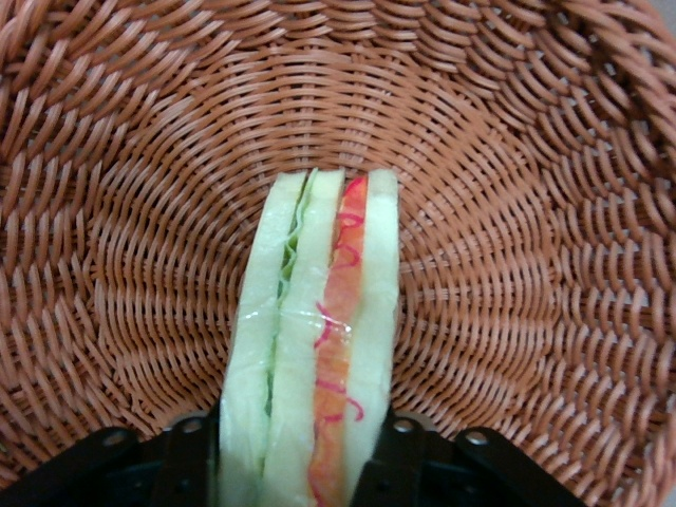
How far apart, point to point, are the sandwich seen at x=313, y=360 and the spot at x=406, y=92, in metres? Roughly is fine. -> 0.11 m
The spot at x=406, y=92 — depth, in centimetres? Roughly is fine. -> 16 cm
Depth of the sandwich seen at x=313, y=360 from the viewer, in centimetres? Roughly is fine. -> 11 cm
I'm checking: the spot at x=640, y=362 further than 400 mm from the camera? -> no
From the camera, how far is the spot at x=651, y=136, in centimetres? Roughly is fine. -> 13 cm
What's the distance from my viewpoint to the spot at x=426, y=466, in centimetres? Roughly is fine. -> 10 cm
